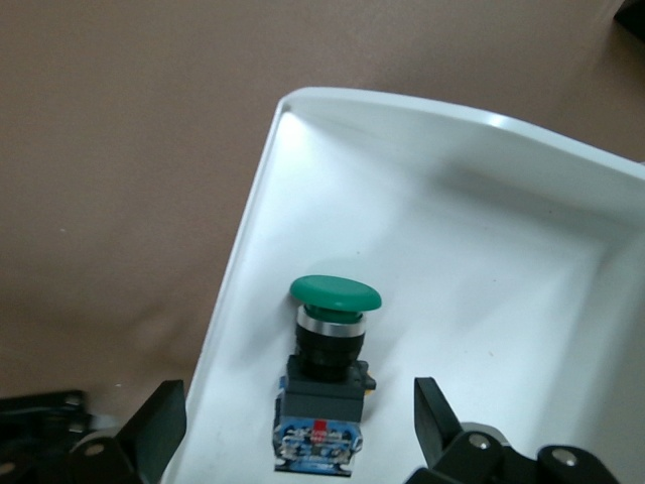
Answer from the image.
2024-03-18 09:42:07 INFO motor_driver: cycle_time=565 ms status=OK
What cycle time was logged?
The logged cycle time was 565 ms.

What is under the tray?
A brown surface

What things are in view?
Push button, white tray, brown surface, black gripper

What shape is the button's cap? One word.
Round

Which of the green-capped button at (325, 378) and pixel (562, 215) is at the front, depth-wise?
The green-capped button at (325, 378)

